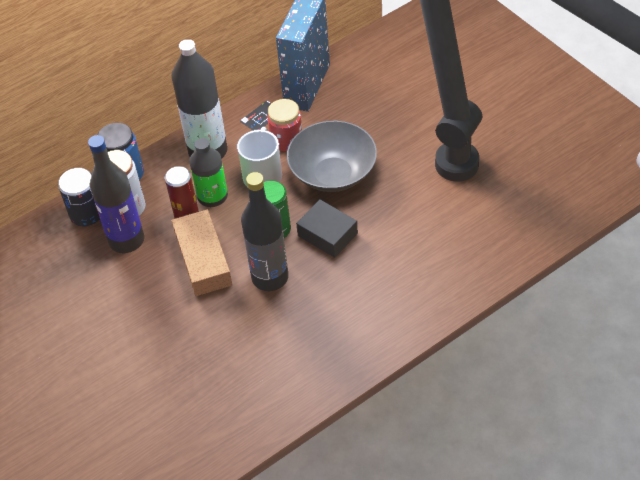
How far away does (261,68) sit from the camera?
318.7 cm

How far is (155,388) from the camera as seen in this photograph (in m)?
2.204

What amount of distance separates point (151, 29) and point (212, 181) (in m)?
0.619

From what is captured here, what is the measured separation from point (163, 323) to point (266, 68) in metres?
1.118

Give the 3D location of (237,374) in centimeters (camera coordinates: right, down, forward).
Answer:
(-15.7, 25.6, 221.3)

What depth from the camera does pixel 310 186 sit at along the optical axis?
2.428m

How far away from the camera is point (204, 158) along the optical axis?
2371mm

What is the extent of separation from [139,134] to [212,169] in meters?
0.732

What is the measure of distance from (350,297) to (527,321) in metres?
0.960

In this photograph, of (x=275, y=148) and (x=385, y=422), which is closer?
(x=275, y=148)

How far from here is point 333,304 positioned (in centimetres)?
229.9

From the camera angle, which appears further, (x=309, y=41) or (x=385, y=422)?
(x=385, y=422)

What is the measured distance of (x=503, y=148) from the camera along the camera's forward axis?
2525 millimetres

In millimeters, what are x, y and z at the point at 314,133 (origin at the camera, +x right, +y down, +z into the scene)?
(-12, -231, 2524)

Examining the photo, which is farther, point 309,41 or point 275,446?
point 309,41

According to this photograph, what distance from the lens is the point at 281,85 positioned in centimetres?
258.5

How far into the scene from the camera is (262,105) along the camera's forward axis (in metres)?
2.646
